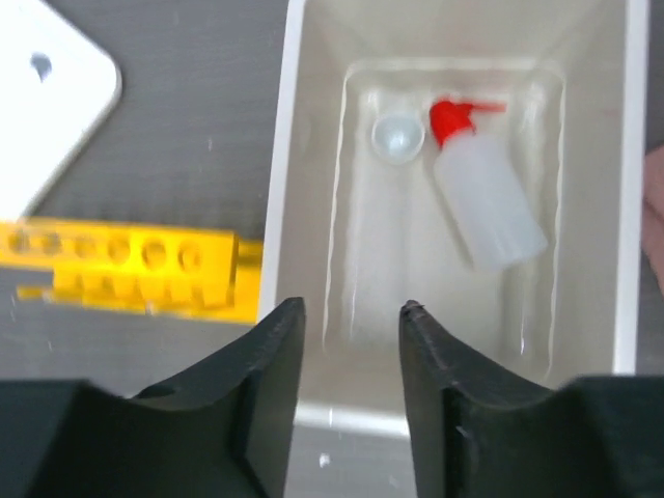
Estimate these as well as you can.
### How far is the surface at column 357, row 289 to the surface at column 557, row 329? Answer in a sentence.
The Euclidean distance from the surface at column 357, row 289 to the surface at column 557, row 329 measures 16.9 centimetres.

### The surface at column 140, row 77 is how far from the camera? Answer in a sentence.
The image puts the surface at column 140, row 77 at a depth of 48.4 centimetres.

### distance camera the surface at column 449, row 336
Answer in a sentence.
Looking through the camera, the surface at column 449, row 336 is about 10.5 centimetres away.

